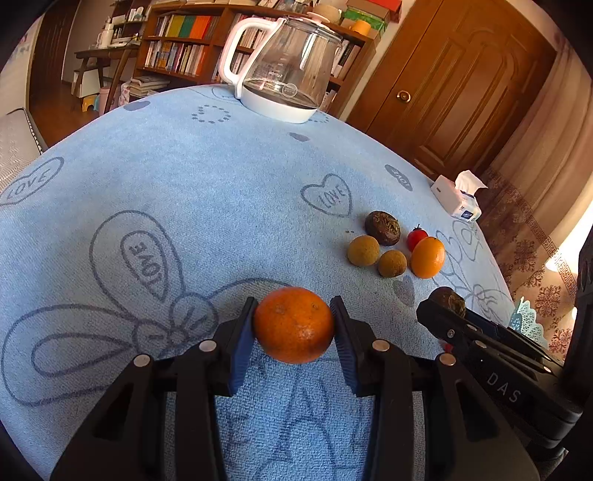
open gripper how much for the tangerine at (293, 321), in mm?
37 millimetres, roughly.
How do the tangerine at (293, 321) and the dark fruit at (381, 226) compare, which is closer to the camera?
The tangerine is nearer.
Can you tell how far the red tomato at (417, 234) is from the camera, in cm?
About 23.5 centimetres.
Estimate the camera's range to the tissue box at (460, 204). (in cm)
I'd say 37.9 centimetres.
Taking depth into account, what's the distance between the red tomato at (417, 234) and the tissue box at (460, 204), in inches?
Looks like 10.3 inches.
